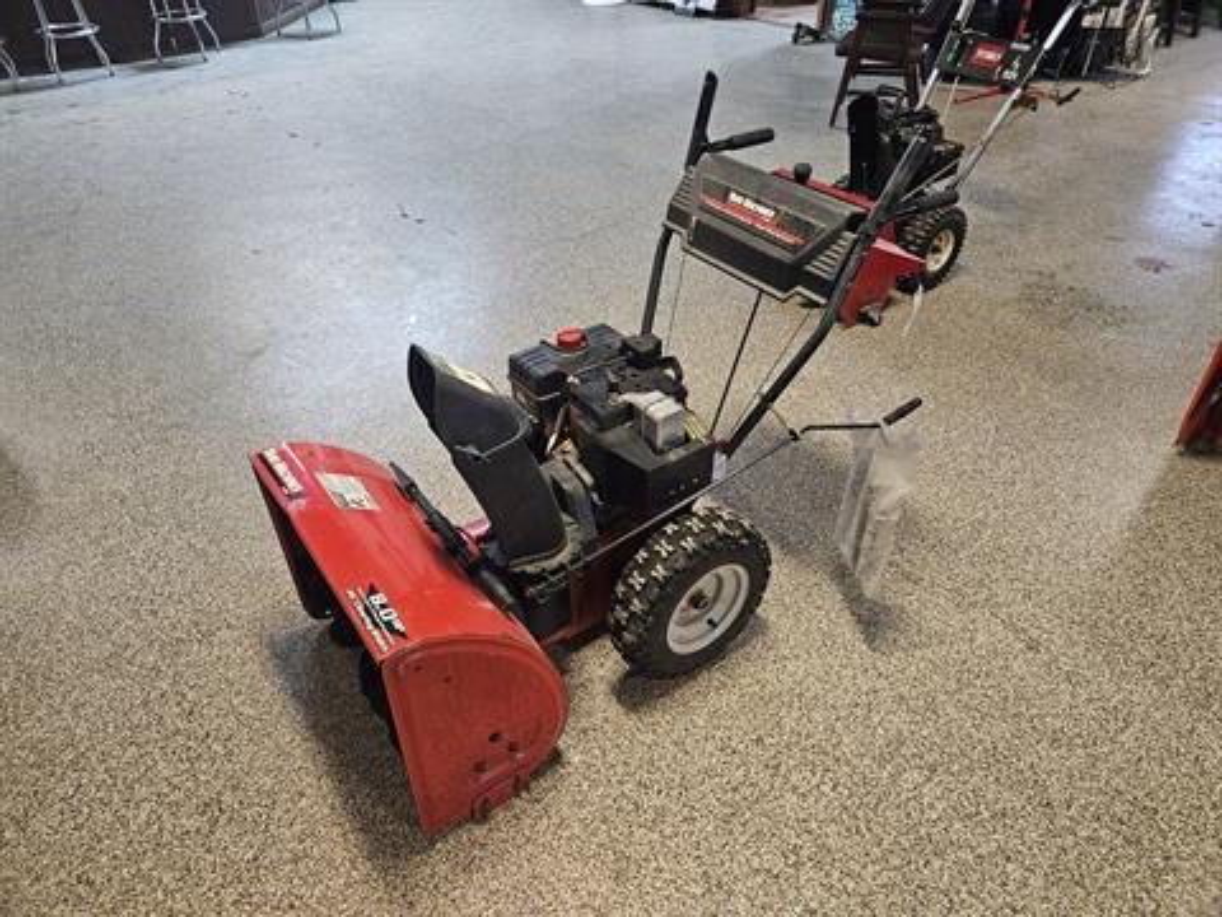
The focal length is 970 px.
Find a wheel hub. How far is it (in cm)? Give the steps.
Location: (709, 607)
Edges: (673, 650), (744, 566)
Span in the image = √((744 - 673)² + (650 - 566)²) = 110 px
Actual span ≈ 19.6 cm
Distance = focal length · actual span / span in the image = 970 · 19.6 / 110 = 172.8 cm
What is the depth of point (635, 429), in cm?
154.3
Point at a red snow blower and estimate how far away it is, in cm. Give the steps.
Location: (571, 492)
Edges: (378, 706), (917, 141)
Span in the image = √((917 - 378)² + (706 - 141)²) = 781 px
Actual span ≈ 123.8 cm
Distance = focal length · actual span / span in the image = 970 · 123.8 / 781 = 153.8 cm
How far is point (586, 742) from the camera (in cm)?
166.6
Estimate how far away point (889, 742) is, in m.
1.677
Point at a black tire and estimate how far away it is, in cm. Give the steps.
Location: (681, 594)
Edges: (627, 661), (749, 523)
Span in the image = √((749 - 627)² + (661 - 523)²) = 184 px
Actual span ≈ 30.2 cm
Distance = focal length · actual span / span in the image = 970 · 30.2 / 184 = 159.2 cm
